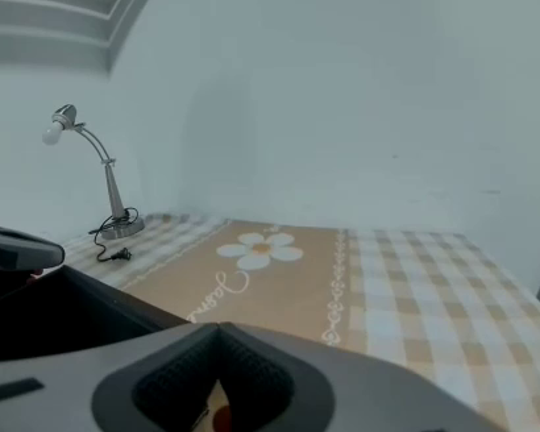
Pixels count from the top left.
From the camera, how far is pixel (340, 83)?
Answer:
Around 0.437 metres.
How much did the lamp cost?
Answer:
The photo doesn't show what the lamp cost, so I can't tell.
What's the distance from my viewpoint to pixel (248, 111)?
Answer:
Around 0.515 metres.
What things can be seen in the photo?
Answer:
A desk lamp with a bulb and a black power cord, a checkered tablecloth with a flower design, a plain wall, and parts of a dark gripper are in view.
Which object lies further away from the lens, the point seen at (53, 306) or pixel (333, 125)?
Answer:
Pixel (333, 125).
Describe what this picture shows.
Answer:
A silver desk lamp with its cord and plug stands on a table covered by a beige and white checkered cloth with a white flower on it, against a pale wall, with a dark gripper in the foreground.
